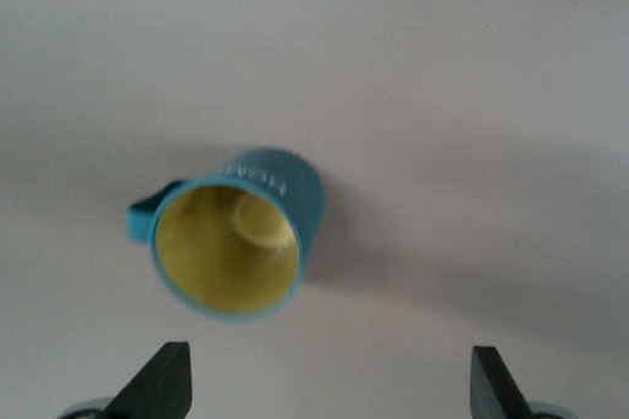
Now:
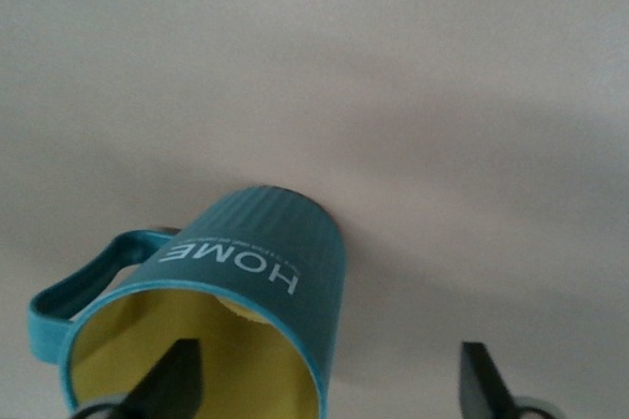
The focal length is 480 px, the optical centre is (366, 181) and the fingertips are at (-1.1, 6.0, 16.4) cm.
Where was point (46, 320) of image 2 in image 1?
[138, 213]
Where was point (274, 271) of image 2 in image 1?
[271, 181]
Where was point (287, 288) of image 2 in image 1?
[279, 192]
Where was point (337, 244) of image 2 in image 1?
[317, 185]
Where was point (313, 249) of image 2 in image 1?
[297, 180]
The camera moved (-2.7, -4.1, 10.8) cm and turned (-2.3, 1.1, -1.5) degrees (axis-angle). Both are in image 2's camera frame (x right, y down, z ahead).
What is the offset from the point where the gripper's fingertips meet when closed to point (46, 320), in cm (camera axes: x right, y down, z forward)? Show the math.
Same point in image 1: (138, 213)
Lens distortion: small
With the camera's turn undone = (138, 213) rotated by (2.3, -1.1, 1.5) degrees = (126, 188)
Parallax in y = 188 - 320 = -132 px
Pixels from centre = 188 - 181 = 7 px
Depth = (focal length * move down - pixels from centre * move ahead) / parallax = (480 * (-4.1) - 7 * 10.8) / (-132) = (-1968 - 75.6) / (-132) = -2043.6 / (-132) = 15.5 cm
Right of the camera ~ -10.5 cm
Down from the camera ~ 4.6 cm
Offset = (right, down, depth) - fingertips = (-10.5, 4.6, 15.5) - (-1.1, 6.0, 16.4) = (-9.4, -1.4, -0.9) cm
Is that point where the fingertips would close? no
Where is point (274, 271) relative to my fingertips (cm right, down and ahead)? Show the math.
Same point in image 1: (271, 181)
Lens distortion: small
With the camera's turn undone = (271, 181) rotated by (2.3, -1.1, 1.5) degrees = (262, 159)
Parallax in y = 159 - 271 = -112 px
Pixels from centre = 159 - 181 = -22 px
Depth = (focal length * move down - pixels from centre * move ahead) / parallax = (480 * (-4.1) - (-22) * 10.8) / (-112) = (-1968 - (-237.6)) / (-112) = -1730.4 / (-112) = 15.5 cm
Right of the camera = (x - centre x) * depth / focal length = (274 - 366) * 15.5 / 480 = -3.0 cm
Down from the camera = (y - centre y) * depth / focal length = (271 - 181) * 15.5 / 480 = 2.9 cm
Offset = (right, down, depth) - fingertips = (-3.0, 2.9, 15.5) - (-1.1, 6.0, 16.4) = (-1.9, -3.1, -0.9) cm
Is that point where the fingertips would close? no
